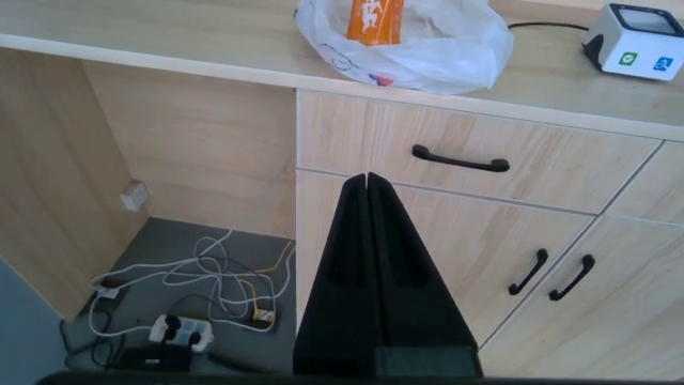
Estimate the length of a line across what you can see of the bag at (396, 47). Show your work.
Physical span ≈ 22.6 cm
Edges: (313, 47), (512, 47)
Span in pixels = 512 − 313 = 199 px
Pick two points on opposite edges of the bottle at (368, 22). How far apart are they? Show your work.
Physical span ≈ 6.3 cm
Edges: (350, 22), (401, 22)
Span in pixels = 401 − 350 = 51 px
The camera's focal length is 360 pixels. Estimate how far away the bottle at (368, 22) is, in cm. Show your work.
Depth = focal length × physical span ÷ span in pixels = 360 × 6.3 ÷ 51 = 44.5 cm
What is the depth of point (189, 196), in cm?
133.1
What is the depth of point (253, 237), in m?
1.412
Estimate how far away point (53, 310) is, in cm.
117.7
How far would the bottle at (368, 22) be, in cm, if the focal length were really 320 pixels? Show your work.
Depth = focal length × physical span ÷ span in pixels = 320 × 6.3 ÷ 51 = 39.5 cm
